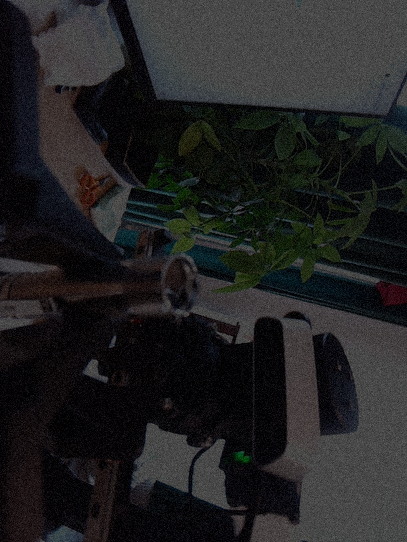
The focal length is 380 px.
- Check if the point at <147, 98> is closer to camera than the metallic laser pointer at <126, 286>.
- no
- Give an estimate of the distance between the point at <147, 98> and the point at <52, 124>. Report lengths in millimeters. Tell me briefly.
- Around 139 mm.
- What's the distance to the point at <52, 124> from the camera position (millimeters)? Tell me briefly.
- Somewhere near 547 mm.
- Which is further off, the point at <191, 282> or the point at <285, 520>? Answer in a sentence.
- The farther one is the point at <285, 520>.
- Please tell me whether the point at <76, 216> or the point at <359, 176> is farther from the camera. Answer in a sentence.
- The point at <359, 176> lies farther out.
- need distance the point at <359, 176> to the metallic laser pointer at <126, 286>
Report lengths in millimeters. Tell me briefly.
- 1440 mm
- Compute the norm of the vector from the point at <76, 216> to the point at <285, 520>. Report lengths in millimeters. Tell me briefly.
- 297 mm
